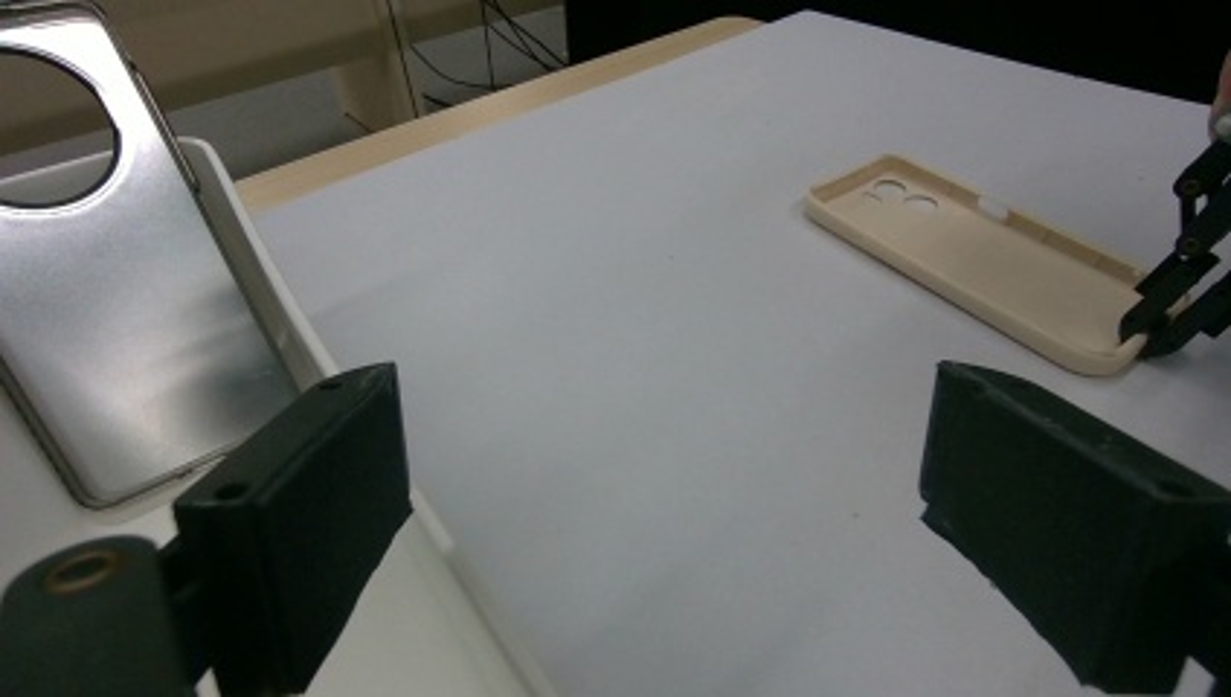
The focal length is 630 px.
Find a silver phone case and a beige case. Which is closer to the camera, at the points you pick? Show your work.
Silver phone case: at (161, 355), depth ≈ 22.6 cm
Beige case: at (1043, 286), depth ≈ 30.4 cm
Comparison: 22.6 < 30.4
Answer: silver phone case
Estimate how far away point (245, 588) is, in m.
0.062
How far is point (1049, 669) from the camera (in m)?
0.181
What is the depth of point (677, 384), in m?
0.266
